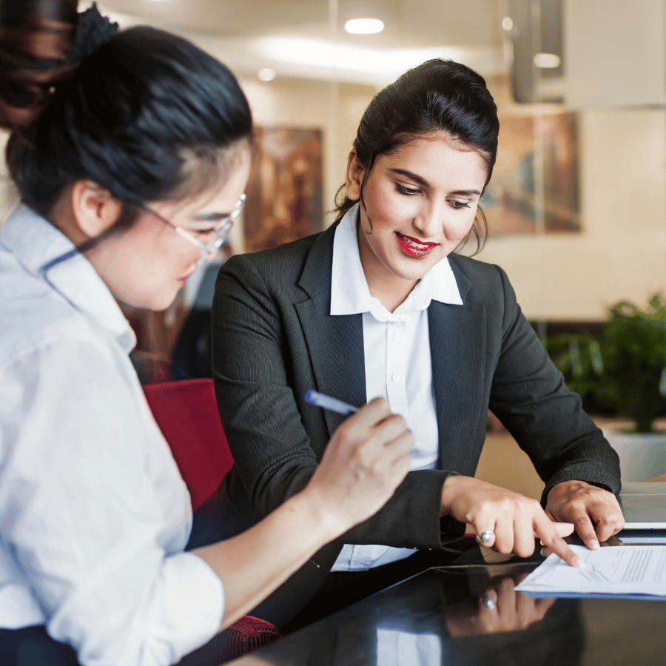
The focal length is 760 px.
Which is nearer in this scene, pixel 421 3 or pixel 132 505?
pixel 132 505

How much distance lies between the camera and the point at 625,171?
14.2 ft

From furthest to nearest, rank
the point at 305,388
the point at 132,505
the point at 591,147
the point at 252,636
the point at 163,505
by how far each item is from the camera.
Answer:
the point at 591,147 > the point at 305,388 > the point at 252,636 > the point at 163,505 > the point at 132,505

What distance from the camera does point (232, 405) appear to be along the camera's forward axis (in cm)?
132

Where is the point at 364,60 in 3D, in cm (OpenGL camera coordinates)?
(19, 164, -453)

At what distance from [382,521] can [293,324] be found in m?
0.44

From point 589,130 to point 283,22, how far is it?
1.91m

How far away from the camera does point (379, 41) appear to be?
14.9 ft

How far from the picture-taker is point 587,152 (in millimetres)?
4418

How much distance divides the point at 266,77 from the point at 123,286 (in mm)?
3903

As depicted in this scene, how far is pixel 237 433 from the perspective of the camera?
4.25 feet

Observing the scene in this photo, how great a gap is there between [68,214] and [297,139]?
12.6ft

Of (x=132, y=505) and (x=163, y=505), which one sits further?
(x=163, y=505)

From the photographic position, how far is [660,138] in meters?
4.20

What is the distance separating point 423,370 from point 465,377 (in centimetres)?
8

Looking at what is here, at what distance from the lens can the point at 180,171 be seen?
0.84m

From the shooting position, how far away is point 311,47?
4.47m

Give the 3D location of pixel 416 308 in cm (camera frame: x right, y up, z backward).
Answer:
(17, 5, -150)

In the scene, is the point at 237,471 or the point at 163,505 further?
the point at 237,471

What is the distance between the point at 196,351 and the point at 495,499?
11.2 feet

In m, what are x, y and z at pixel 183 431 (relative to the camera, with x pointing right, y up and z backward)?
(-0.31, -0.20, -1.56)

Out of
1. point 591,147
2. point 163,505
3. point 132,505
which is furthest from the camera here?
point 591,147

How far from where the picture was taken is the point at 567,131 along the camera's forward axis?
14.8 feet
